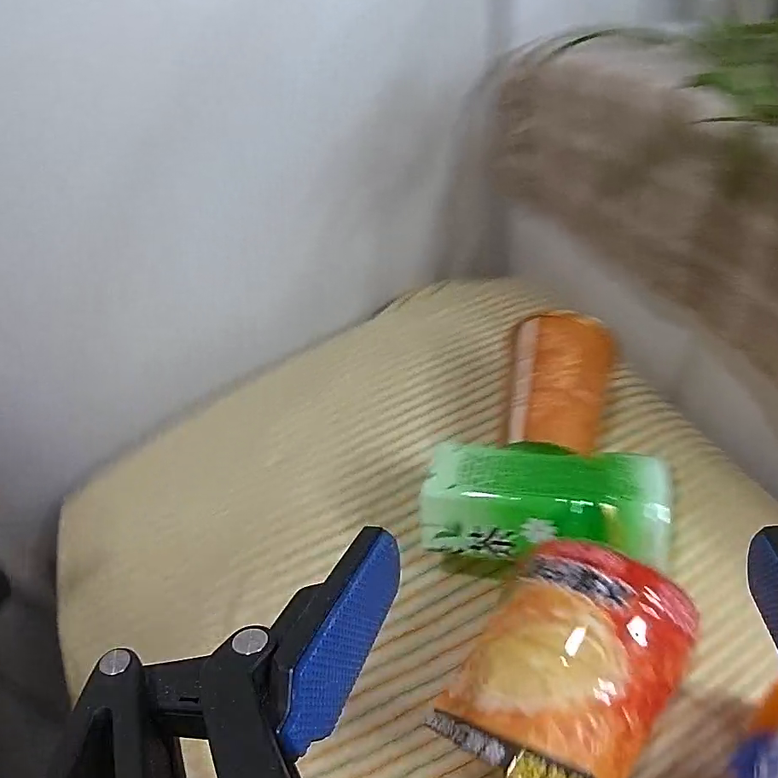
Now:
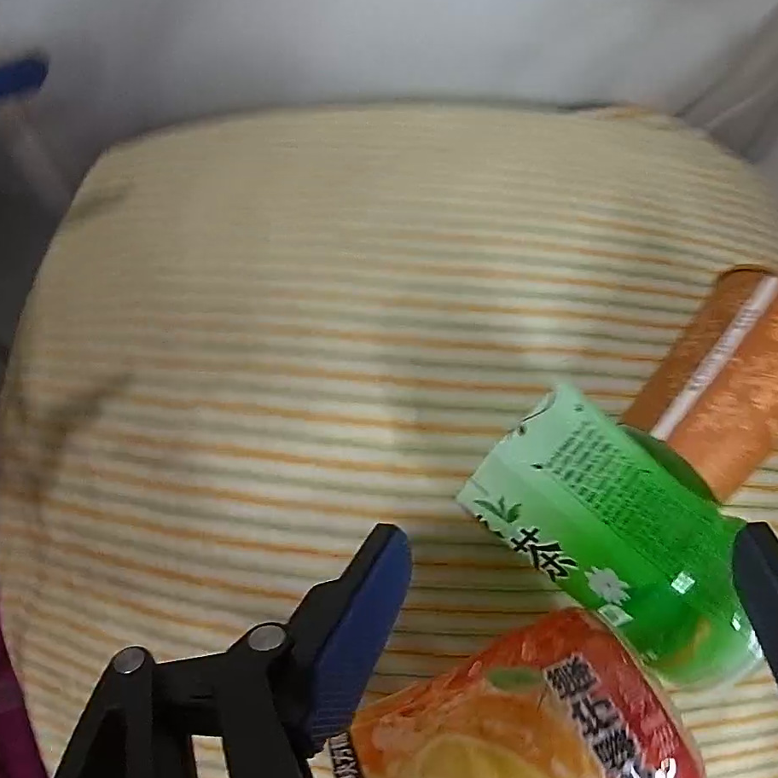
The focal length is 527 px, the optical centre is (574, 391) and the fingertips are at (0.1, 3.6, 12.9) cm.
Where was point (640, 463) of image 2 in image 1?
[513, 455]
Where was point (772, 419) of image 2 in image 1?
[579, 390]
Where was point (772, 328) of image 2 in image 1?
[545, 344]
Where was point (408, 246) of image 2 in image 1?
[315, 449]
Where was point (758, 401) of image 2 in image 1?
[561, 385]
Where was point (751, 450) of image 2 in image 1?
[579, 414]
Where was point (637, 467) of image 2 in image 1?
[512, 457]
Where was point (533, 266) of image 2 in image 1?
[399, 417]
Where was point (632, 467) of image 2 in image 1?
[509, 458]
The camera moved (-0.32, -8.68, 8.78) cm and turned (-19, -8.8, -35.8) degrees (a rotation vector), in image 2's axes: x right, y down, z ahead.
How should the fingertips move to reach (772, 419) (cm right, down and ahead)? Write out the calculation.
Same point in image 1: (579, 390)
Lens distortion: small
Without the rotation = (579, 390) rotated by (19, 8.8, 35.8) degrees = (714, 248)
Disparity in y = 248 - 419 = -171 px
Pixels from centre = 248 - 391 = -143 px
Depth = (focal length * move down - pixels from centre * move ahead) / disparity = (527 * (-8.68) - (-143) * 8.78) / (-171) = (-4574.36 - (-1255.54)) / (-171) = -3318.82 / (-171) = 19.4 cm
Right of the camera ≈ 7.7 cm
Down from the camera ≈ 1.1 cm
Offset = (right, down, depth) - fingertips = (7.7, 1.1, 19.4) - (0.1, 3.6, 12.9) = (7.6, -2.5, 6.5) cm
Between the fingers? no
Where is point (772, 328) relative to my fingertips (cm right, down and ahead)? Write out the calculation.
Same point in image 1: (545, 344)
Lens distortion: small
Without the rotation = (545, 344) rotated by (19, 8.8, 35.8) degrees = (716, 183)
Disparity in y = 183 - 328 = -145 px
Pixels from centre = 183 - 391 = -208 px
Depth = (focal length * move down - pixels from centre * move ahead) / disparity = (527 * (-8.68) - (-208) * 8.78) / (-145) = (-4574.36 - (-1826.24)) / (-145) = -2748.12 / (-145) = 19.0 cm
Right of the camera ≈ 7.5 cm
Down from the camera ≈ -2.4 cm
Offset = (right, down, depth) - fingertips = (7.5, -2.4, 19.0) - (0.1, 3.6, 12.9) = (7.4, -6.0, 6.1) cm
Between the fingers? no
